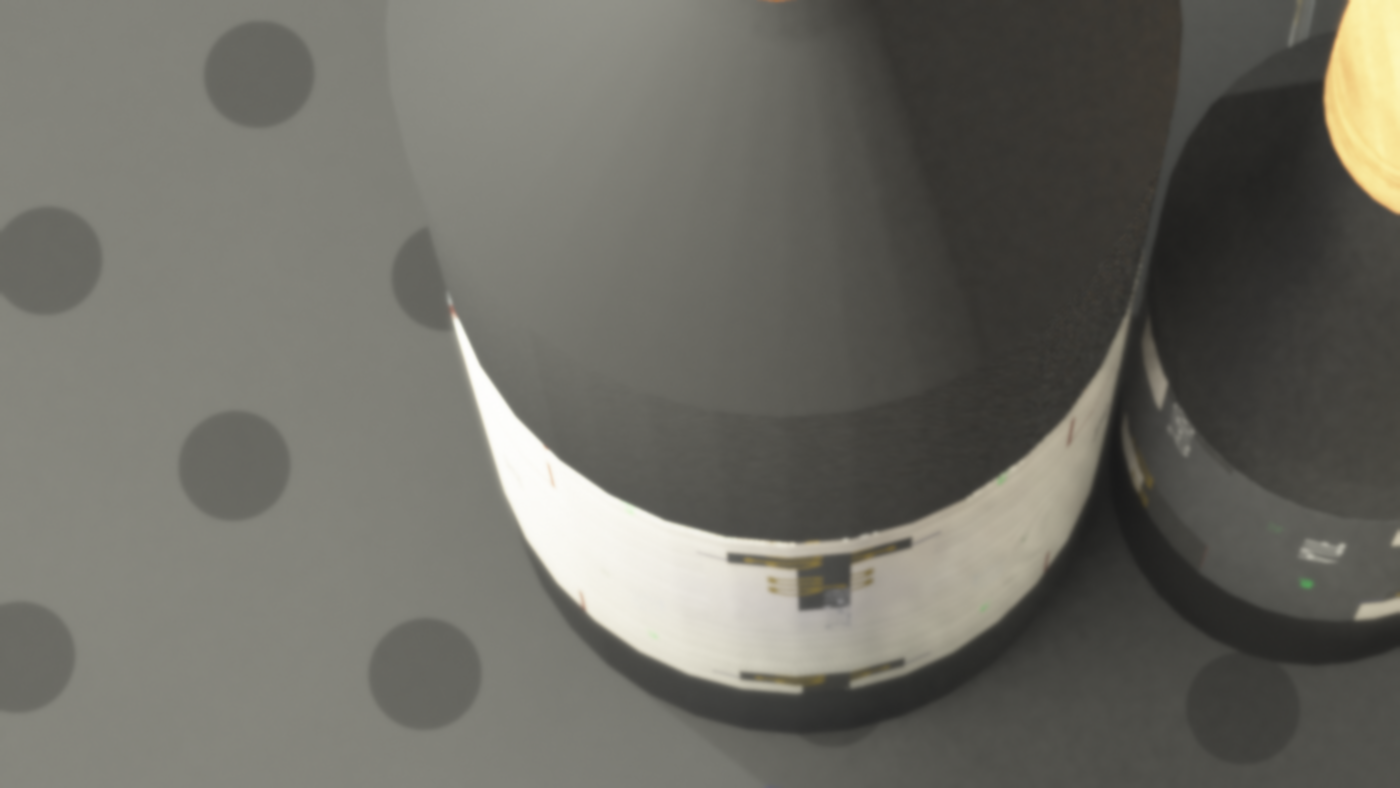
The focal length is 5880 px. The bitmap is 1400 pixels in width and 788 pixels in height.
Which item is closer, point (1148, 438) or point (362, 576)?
point (1148, 438)

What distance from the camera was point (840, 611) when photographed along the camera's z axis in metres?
0.764

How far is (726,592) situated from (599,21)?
0.529 feet

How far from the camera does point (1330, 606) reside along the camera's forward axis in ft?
2.680

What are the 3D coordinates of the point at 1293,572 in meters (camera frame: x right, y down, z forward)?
(0.081, 0.024, 0.797)

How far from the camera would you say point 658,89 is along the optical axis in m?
0.604

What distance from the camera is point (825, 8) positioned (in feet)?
1.928

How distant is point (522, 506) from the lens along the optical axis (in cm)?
80.1

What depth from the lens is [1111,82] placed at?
2.074 ft

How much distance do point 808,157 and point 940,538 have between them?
0.135 m

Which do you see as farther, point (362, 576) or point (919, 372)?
point (362, 576)

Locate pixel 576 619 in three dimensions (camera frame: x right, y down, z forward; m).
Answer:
(-0.018, 0.033, 0.853)

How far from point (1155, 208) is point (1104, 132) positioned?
0.819 ft

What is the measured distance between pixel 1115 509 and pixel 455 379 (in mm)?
100

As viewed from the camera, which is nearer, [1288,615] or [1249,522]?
[1249,522]

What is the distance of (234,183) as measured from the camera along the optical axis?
2.907ft

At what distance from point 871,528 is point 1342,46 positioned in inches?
3.85

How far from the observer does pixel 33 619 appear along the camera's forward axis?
87.3cm

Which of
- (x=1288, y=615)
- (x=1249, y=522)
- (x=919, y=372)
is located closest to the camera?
(x=919, y=372)

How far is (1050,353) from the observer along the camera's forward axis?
0.664 m

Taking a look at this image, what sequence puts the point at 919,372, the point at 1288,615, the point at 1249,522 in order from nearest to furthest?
the point at 919,372 < the point at 1249,522 < the point at 1288,615

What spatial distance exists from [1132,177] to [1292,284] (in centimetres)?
7.1

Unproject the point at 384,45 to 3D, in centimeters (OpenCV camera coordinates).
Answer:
(-4.8, -5.3, 89.0)
